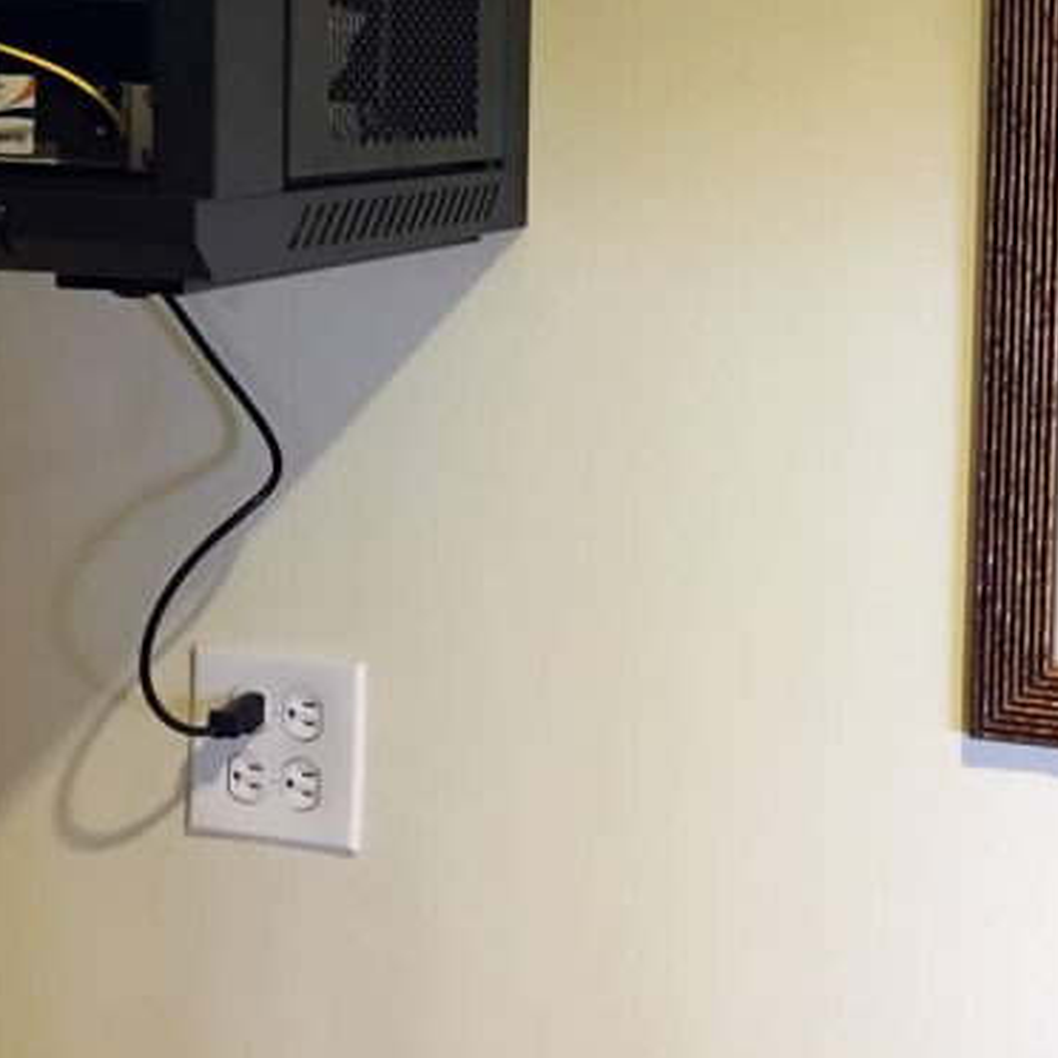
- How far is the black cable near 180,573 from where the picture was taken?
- approximately 1.61m
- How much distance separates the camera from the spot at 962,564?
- approximately 1.49m
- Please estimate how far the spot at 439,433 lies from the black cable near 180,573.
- approximately 0.18m
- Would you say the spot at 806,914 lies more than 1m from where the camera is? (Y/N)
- Y
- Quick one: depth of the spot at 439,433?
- approximately 1.58m
